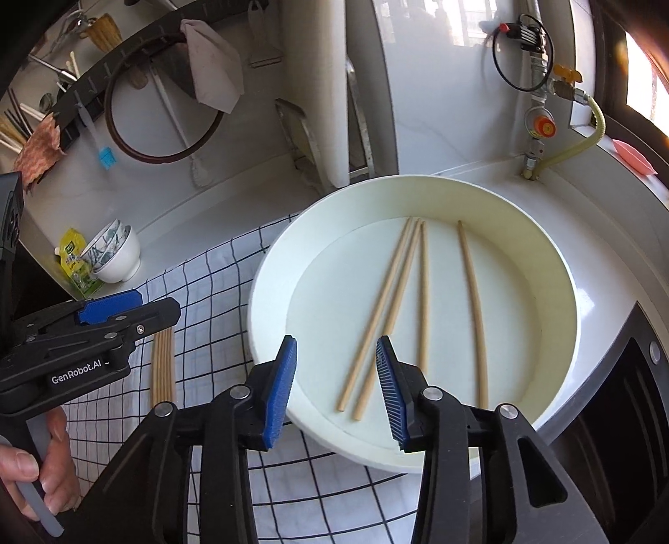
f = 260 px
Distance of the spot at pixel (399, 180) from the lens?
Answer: 27.4 cm, roughly.
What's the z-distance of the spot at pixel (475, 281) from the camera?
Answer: Roughly 23.0 cm from the viewpoint.
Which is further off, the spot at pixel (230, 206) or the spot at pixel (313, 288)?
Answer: It's the spot at pixel (230, 206).
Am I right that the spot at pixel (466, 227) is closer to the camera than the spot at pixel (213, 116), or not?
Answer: yes
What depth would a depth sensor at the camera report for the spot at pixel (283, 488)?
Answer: Looks like 17.5 cm.
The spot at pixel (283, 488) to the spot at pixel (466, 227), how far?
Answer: roughly 34.0 cm
